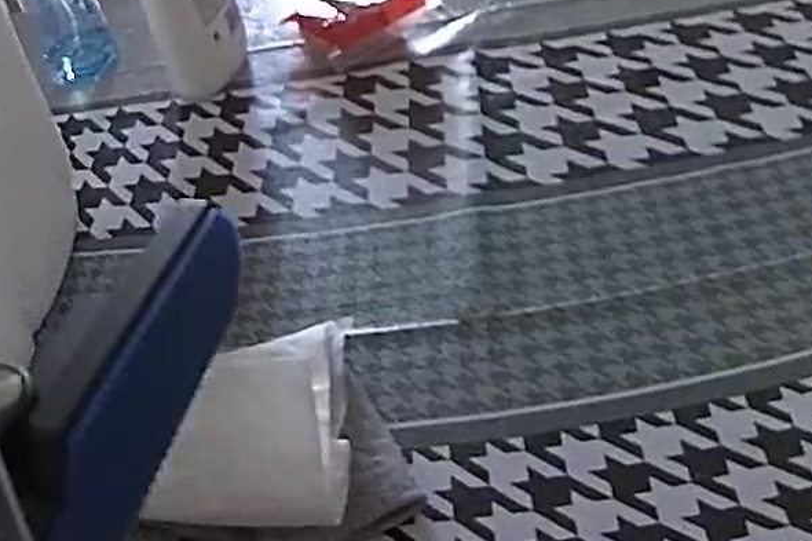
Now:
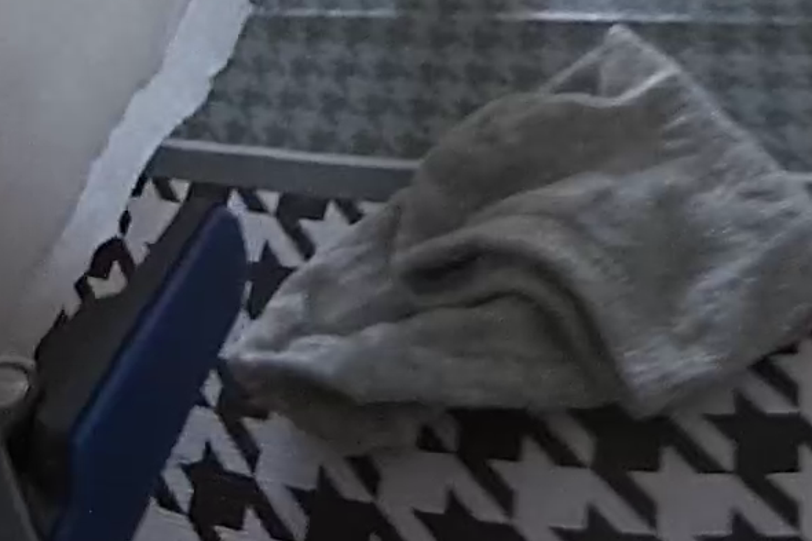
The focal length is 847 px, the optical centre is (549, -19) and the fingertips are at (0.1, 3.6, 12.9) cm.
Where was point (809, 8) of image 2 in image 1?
[432, 316]
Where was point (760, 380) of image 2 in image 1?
[391, 539]
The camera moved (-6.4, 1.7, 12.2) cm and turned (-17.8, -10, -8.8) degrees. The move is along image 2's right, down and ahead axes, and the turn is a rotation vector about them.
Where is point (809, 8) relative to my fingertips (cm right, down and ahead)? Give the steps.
Match in image 1: (432, 316)
Lens distortion: too large to triangulate
Estimated depth ~ 20.1 cm
Right of the camera ~ 6.4 cm
Down from the camera ~ 0.7 cm
From the fingertips = (right, down, depth) - fingertips = (6.4, 0.7, 20.1) - (0.1, 3.6, 12.9) = (6.3, -2.9, 7.2) cm
Would the fingertips close on that exact spot? no
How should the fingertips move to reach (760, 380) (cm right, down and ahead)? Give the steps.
Match in image 1: (391, 539)
Lens distortion: too large to triangulate
Estimated depth ~ 13.7 cm
Right of the camera ~ 3.8 cm
Down from the camera ~ 7.2 cm
From the fingertips = (right, down, depth) - fingertips = (3.8, 7.2, 13.7) - (0.1, 3.6, 12.9) = (3.7, 3.6, 0.8) cm
Would the fingertips close on that exact spot? no
